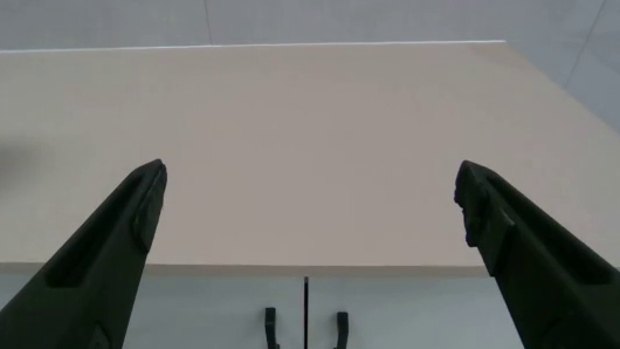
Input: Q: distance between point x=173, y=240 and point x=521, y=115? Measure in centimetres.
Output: It comes to 51.2 cm.
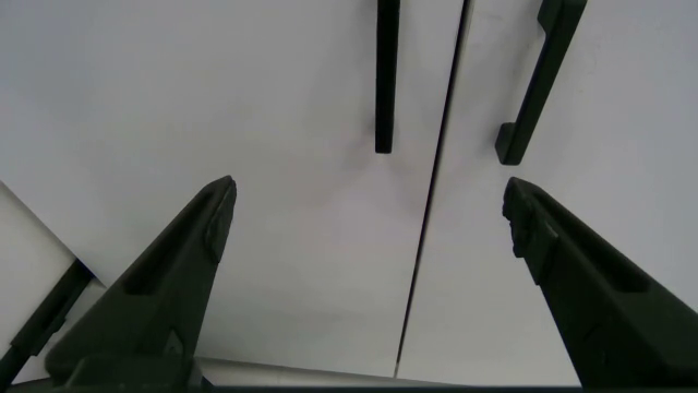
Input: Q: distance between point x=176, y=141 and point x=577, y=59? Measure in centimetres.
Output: It comes to 27.9 cm.
